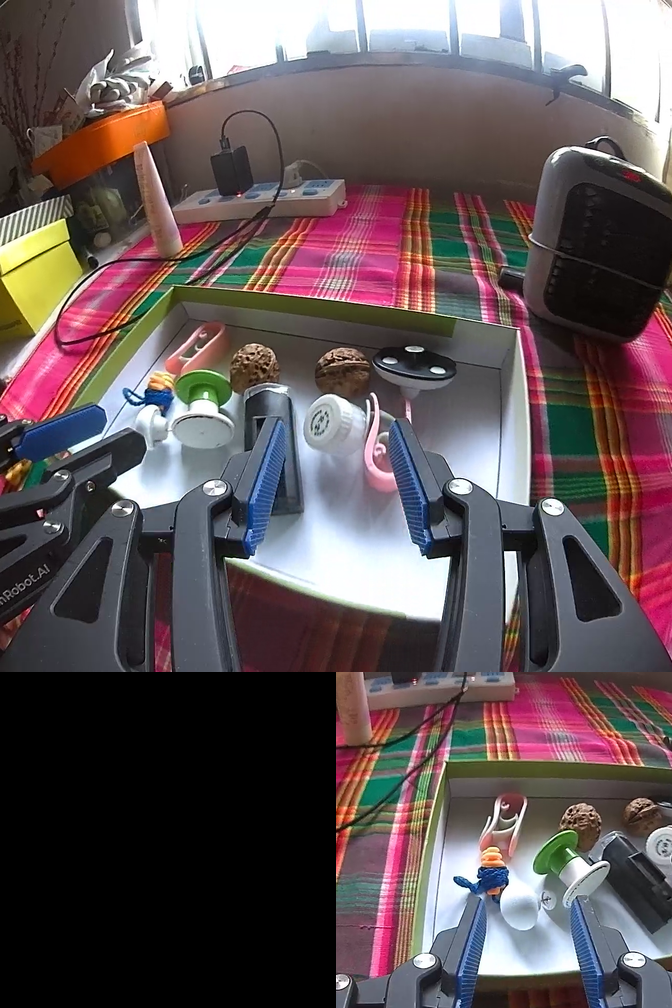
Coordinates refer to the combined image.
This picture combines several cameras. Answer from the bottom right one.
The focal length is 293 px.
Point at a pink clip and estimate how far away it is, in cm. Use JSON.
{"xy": [504, 822], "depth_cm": 19.0}
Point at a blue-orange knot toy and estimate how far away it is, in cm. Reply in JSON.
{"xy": [490, 875], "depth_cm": 15.9}
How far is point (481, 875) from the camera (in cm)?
16.1
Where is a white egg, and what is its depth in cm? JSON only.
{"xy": [519, 910], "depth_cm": 14.3}
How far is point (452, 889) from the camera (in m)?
0.17
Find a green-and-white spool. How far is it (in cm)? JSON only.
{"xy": [568, 861], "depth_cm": 16.0}
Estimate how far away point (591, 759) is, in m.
0.28
